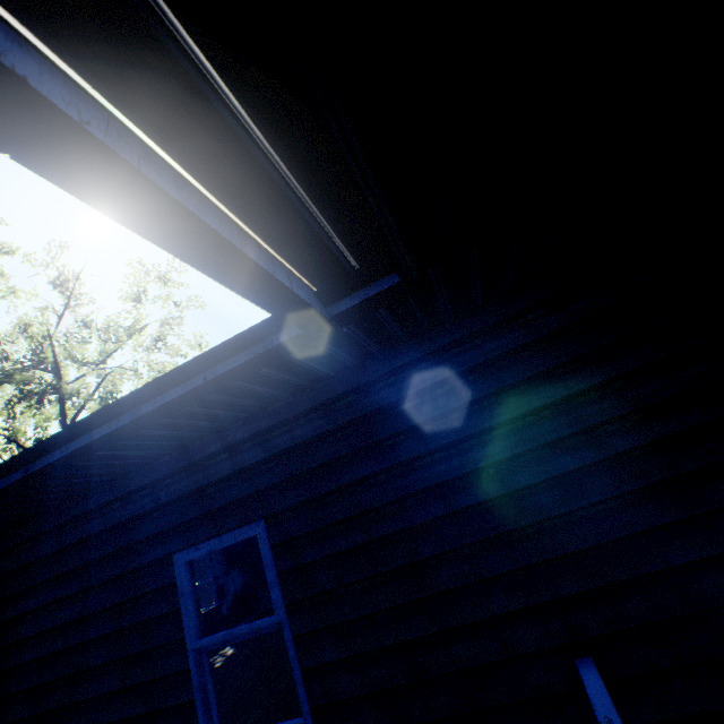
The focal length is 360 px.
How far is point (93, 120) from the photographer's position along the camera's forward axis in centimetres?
84

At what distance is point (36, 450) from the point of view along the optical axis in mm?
2449

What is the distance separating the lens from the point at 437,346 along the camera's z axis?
3012 millimetres

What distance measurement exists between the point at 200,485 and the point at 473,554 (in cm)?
252

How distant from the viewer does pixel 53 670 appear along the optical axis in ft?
11.8

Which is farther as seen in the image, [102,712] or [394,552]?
[102,712]

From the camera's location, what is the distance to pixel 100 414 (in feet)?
7.56

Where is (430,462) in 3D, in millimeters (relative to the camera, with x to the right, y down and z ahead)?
(535, 783, 2830)

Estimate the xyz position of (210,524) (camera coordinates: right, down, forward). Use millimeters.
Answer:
(-1401, 1506, 3359)

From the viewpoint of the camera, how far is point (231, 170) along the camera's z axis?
1.16 m

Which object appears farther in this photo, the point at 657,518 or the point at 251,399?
the point at 251,399

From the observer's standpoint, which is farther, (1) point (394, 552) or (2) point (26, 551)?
(2) point (26, 551)

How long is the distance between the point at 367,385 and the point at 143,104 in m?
2.46

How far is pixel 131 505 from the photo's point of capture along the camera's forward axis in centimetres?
371

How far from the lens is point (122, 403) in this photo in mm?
2268

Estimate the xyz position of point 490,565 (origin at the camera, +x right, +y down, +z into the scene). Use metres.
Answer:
(0.90, 1.43, 2.54)

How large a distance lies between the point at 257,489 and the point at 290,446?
49 centimetres

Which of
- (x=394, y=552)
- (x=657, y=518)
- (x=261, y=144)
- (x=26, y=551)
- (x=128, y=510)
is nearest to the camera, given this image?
(x=261, y=144)

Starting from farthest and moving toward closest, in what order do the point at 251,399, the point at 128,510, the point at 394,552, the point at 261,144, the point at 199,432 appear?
the point at 128,510
the point at 199,432
the point at 251,399
the point at 394,552
the point at 261,144

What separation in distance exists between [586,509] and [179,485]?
3508mm

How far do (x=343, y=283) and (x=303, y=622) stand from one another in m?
2.70

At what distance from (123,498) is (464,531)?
342 cm

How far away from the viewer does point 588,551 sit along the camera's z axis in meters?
2.38
